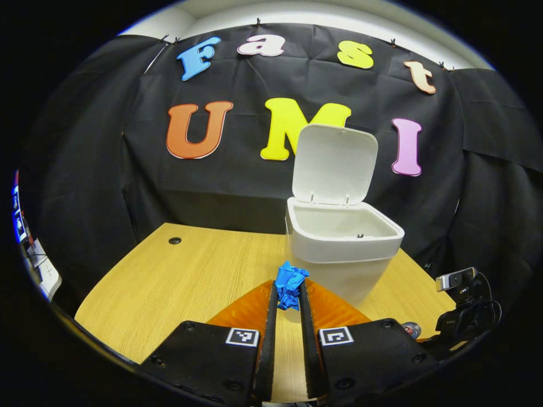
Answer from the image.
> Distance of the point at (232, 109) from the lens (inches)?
Close to 25.2 inches.
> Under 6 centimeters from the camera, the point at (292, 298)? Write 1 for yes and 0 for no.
0
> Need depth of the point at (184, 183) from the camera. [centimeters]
It's 74.8 centimeters away.
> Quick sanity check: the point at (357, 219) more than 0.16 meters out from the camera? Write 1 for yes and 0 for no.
1
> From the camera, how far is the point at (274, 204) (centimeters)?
78.5 centimeters or so.
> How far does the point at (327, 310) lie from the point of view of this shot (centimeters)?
Its depth is about 8.9 centimeters.
